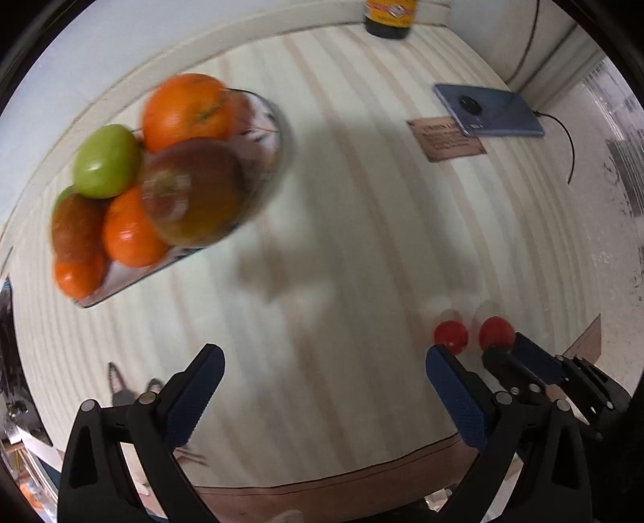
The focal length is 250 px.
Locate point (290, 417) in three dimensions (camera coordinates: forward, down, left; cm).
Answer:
(16.7, 11.1, 2.6)

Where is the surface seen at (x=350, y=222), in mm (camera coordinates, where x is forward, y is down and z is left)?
(178, -37, -19)

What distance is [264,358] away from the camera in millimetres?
171

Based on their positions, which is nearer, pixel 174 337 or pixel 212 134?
pixel 212 134

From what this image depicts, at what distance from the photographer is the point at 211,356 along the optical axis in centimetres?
9.5

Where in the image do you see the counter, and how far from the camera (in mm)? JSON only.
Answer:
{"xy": [362, 221], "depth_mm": 178}

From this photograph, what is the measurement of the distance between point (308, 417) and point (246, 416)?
1.97 inches

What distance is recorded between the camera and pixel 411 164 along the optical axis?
0.182 meters

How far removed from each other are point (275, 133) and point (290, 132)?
1.40 inches

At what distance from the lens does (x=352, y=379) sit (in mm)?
169

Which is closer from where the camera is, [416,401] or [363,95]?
[416,401]

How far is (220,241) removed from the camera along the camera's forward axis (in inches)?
7.04

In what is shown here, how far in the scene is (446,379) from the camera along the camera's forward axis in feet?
0.280

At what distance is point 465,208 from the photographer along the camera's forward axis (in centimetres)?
17.8

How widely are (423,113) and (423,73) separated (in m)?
0.072

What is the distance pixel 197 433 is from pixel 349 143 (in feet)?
0.934

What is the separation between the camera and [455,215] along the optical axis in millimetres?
178

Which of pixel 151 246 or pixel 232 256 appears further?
pixel 232 256
